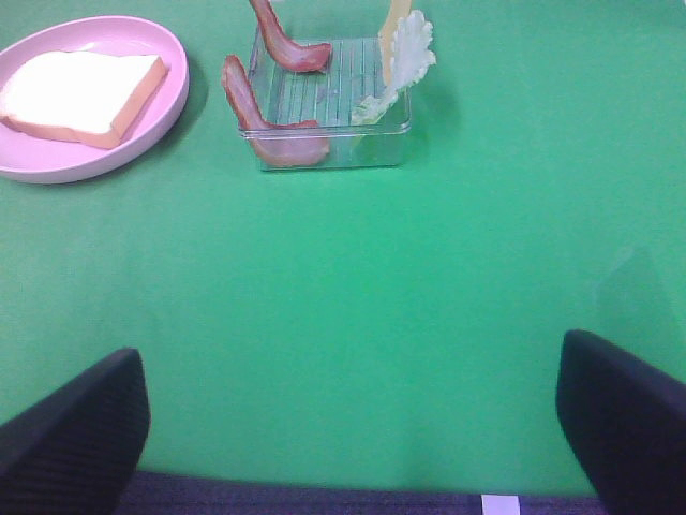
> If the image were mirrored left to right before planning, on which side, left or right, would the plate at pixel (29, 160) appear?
Right.
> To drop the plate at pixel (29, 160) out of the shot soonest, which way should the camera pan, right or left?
Right.
